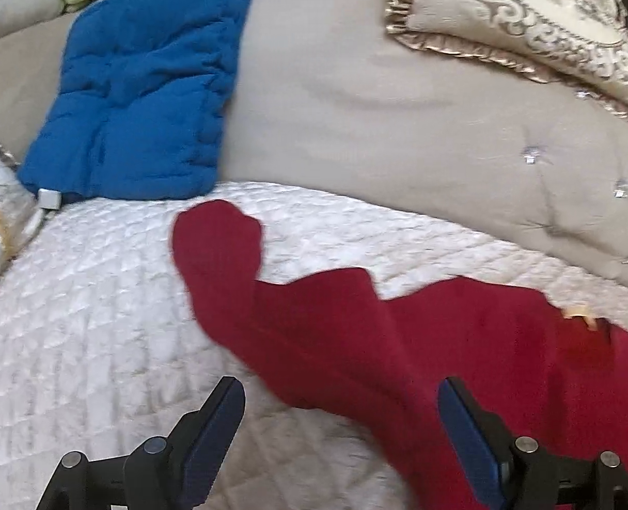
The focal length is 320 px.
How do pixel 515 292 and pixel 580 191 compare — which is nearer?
pixel 515 292

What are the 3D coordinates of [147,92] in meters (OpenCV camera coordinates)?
(-0.261, -0.261, 0.401)

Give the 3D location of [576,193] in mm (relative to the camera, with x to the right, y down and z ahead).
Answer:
(353, -100, 319)

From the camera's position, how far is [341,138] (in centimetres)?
43.9

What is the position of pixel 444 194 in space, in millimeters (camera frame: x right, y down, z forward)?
(179, -88, 411)

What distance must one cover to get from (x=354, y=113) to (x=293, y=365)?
1.208 ft

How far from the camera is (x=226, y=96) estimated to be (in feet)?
1.42

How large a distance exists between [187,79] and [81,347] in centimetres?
36.9

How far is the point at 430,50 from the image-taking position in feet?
1.12

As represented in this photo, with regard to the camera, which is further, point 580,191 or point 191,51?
point 191,51

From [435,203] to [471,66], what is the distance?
208mm

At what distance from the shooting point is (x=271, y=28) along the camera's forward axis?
393 mm

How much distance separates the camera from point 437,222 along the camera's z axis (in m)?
0.42

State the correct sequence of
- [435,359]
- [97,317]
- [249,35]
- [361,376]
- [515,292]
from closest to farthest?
[361,376]
[435,359]
[97,317]
[515,292]
[249,35]

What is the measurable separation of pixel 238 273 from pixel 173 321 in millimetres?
71

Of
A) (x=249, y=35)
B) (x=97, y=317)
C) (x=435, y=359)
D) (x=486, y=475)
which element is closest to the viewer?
(x=486, y=475)

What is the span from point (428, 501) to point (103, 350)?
265 mm

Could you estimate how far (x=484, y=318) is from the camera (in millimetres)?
242

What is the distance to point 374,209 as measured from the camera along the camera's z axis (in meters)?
0.43

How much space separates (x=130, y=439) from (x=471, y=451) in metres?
0.20

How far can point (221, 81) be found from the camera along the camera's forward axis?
0.41 metres

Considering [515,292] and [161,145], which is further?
[161,145]

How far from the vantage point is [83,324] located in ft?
0.78
